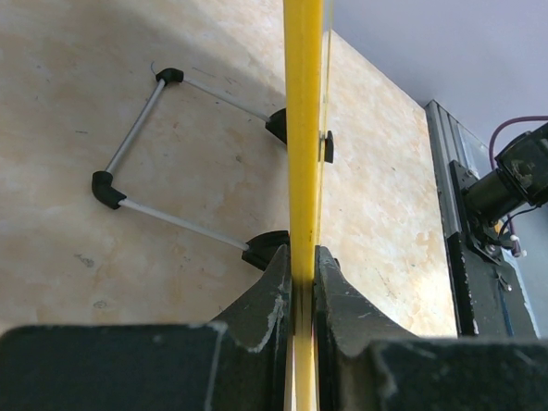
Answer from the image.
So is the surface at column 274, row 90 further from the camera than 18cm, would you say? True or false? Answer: true
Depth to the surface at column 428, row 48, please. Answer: Roughly 73.1cm.
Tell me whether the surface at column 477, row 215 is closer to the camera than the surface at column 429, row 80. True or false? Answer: true
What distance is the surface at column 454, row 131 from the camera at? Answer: I'd say 74.8cm.
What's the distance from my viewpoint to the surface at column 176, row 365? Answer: Maybe 4.2cm.
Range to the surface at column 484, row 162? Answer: That's 75.5cm.
